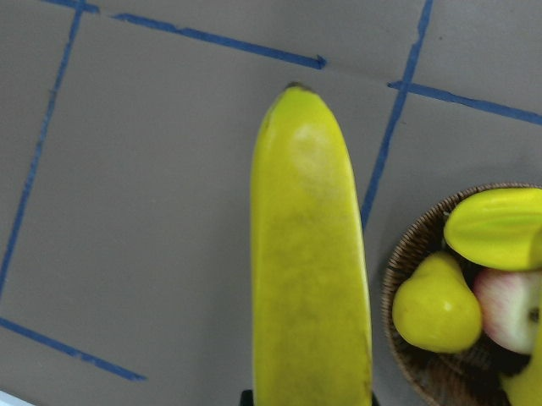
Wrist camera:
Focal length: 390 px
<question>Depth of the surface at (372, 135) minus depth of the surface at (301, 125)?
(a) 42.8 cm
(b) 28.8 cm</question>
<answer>(b) 28.8 cm</answer>
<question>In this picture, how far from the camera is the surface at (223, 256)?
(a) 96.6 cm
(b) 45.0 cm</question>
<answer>(b) 45.0 cm</answer>
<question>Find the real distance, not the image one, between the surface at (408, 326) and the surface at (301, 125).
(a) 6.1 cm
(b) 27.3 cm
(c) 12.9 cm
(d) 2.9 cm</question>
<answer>(b) 27.3 cm</answer>
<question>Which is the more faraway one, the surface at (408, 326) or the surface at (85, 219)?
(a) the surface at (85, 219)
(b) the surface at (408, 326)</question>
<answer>(a) the surface at (85, 219)</answer>
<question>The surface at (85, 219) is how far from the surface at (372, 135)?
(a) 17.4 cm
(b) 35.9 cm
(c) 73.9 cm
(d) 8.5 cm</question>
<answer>(b) 35.9 cm</answer>
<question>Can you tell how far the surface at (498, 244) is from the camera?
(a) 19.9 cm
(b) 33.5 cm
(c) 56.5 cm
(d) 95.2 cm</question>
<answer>(b) 33.5 cm</answer>
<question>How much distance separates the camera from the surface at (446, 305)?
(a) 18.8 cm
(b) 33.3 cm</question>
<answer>(b) 33.3 cm</answer>
